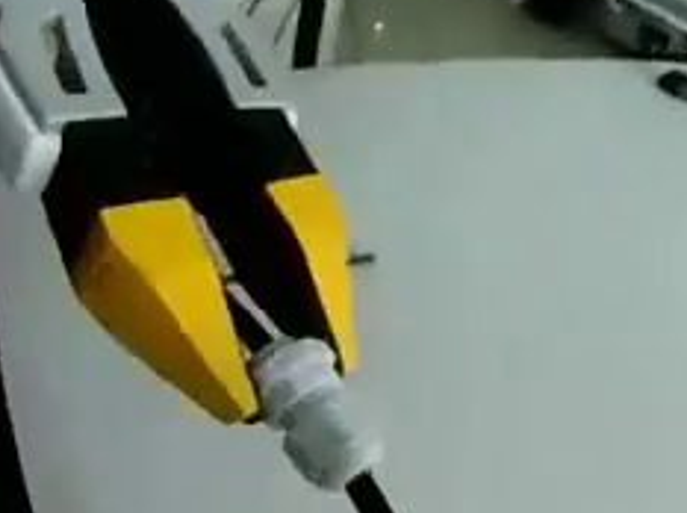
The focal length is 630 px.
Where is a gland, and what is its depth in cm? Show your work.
Pixel: (302, 411)
Endpoints: (272, 346), (355, 478)
Apparent span = √((355 - 272)² + (478 - 346)²) = 156 px
Real span ≈ 3.1 cm
Distance = focal length · real span / apparent span = 630 · 3.1 / 156 = 12.5 cm
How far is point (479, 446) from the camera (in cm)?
35.3
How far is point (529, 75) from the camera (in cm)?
79.3
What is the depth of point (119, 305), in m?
0.11
